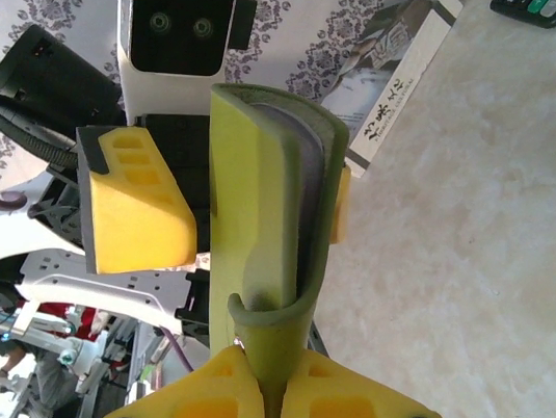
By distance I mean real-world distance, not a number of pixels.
Euclidean distance the point at [367, 369] to the point at [5, 90]: 375mm
the point at [5, 90] vs the point at [61, 340] nearer: the point at [5, 90]
the point at [299, 225] distance from the point at [455, 227]: 366mm
deeper of the point at [466, 141] and the point at [299, 225]: the point at [466, 141]
the point at [455, 227] camera depth: 399mm
est. distance the point at [167, 79] to the point at [466, 141]: 360mm
camera depth of the point at [167, 79]: 182mm
depth of the point at [367, 369]: 404mm
